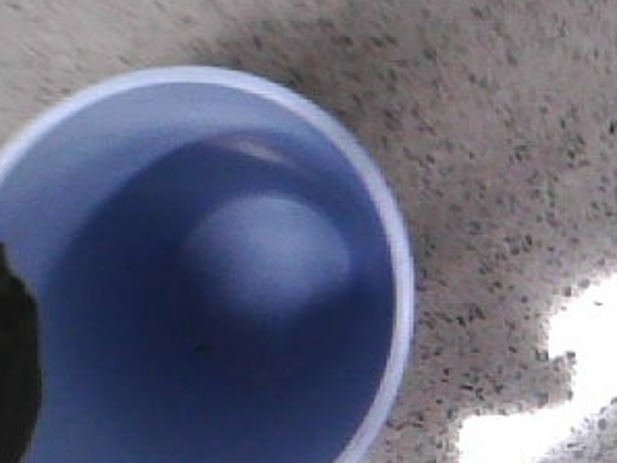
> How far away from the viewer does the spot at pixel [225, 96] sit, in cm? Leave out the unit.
18.0
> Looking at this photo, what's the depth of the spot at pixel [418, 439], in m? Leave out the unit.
0.268
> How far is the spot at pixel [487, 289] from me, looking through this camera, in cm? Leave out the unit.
26.8
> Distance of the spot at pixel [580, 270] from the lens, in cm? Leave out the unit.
26.6
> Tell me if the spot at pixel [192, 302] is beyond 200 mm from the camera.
Yes.
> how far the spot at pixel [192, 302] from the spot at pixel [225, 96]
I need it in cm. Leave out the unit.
10.3
